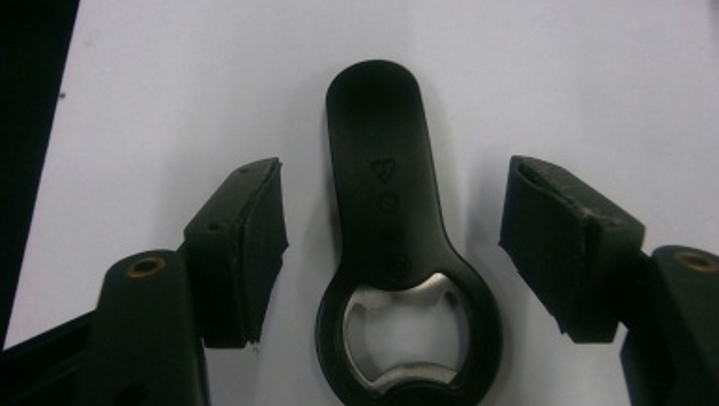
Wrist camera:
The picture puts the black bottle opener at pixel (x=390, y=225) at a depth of 10.2 centimetres.
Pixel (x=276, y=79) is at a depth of 12.3 centimetres.
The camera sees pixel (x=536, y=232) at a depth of 8.2 centimetres.
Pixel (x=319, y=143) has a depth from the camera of 11.8 centimetres.
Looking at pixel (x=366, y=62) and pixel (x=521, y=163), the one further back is pixel (x=366, y=62).
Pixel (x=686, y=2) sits 11.5 centimetres from the camera.
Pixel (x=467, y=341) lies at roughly 10.4 centimetres from the camera.
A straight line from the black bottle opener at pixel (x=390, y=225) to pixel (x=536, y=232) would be 3.4 centimetres long.
